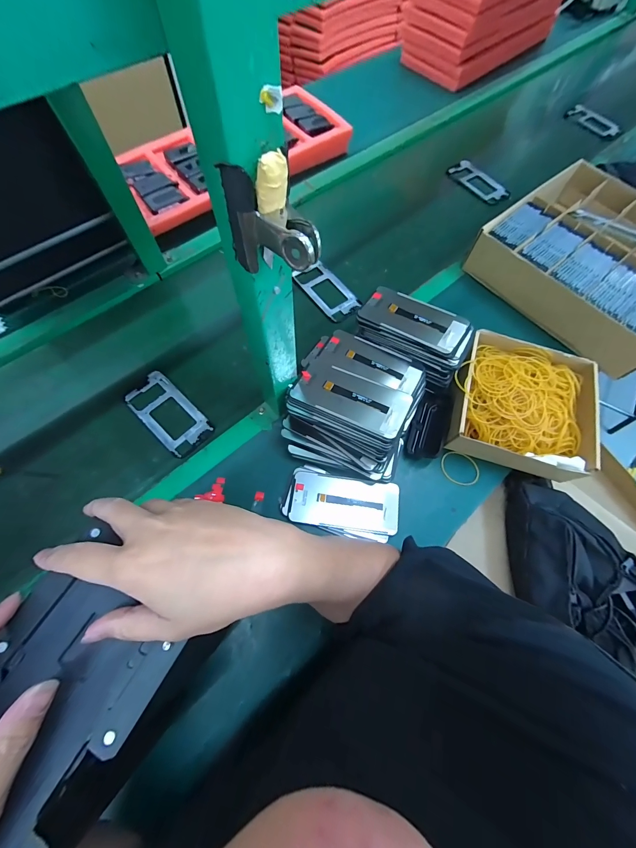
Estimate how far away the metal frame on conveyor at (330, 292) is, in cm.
63.9
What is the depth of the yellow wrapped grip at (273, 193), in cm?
19.3
